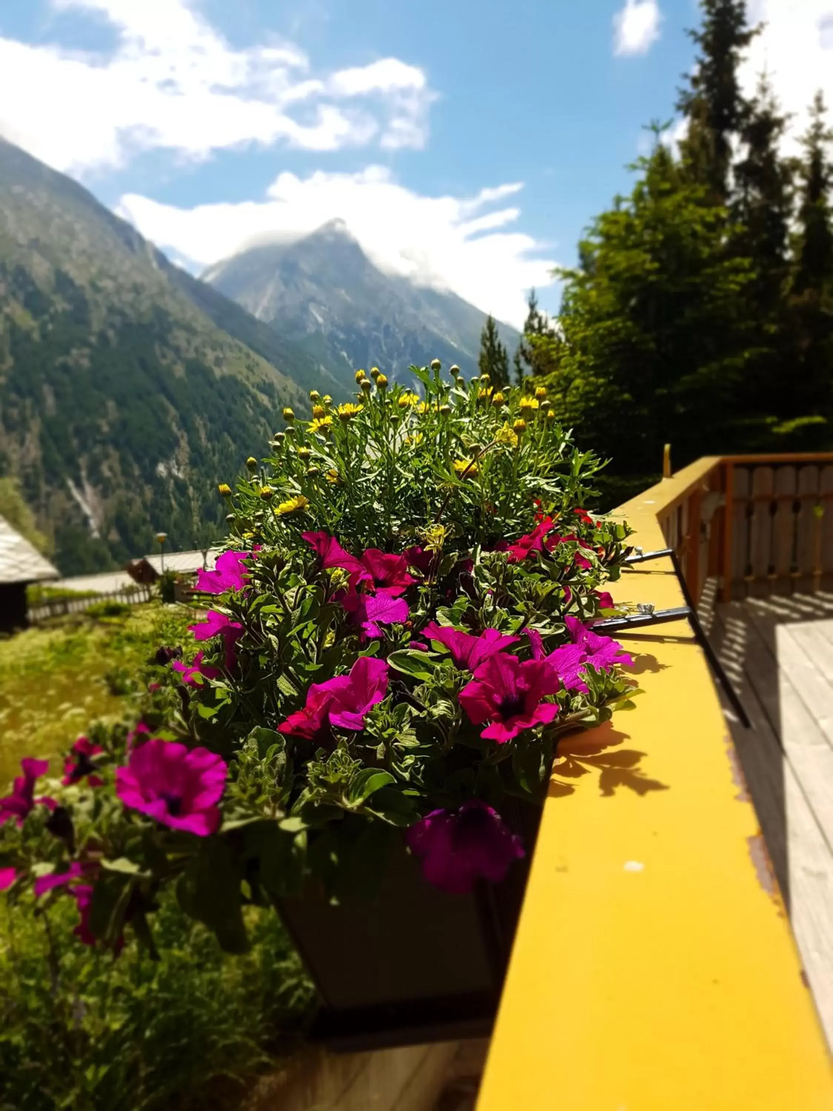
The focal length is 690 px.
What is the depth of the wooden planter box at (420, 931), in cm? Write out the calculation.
Edges: (276, 906), (520, 906)
True size ≈ 29.2 cm
Size in pixels = 520 - 276 = 244 px
Depth = focal length · true size / size in pixels = 690 · 29.2 / 244 = 82.6 cm
